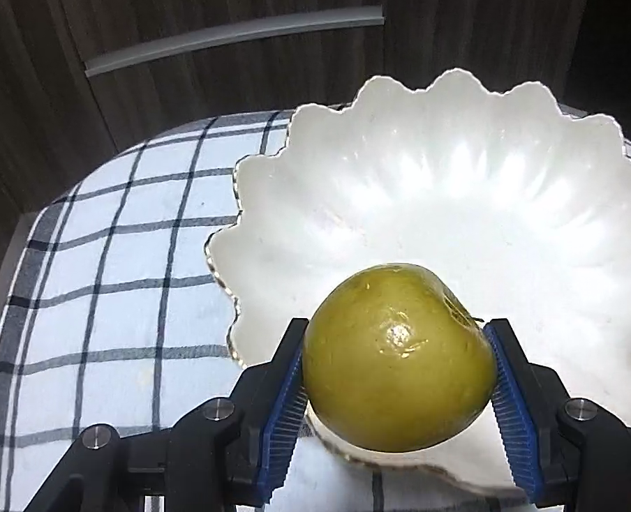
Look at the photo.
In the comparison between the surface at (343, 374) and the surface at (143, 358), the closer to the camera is the surface at (343, 374).
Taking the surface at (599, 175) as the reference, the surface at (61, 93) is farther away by 483 mm.
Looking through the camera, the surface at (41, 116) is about 761 mm away.
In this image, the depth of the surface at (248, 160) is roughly 258 mm.
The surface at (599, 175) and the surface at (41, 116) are 985 mm apart.
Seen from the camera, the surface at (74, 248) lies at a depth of 318 mm.
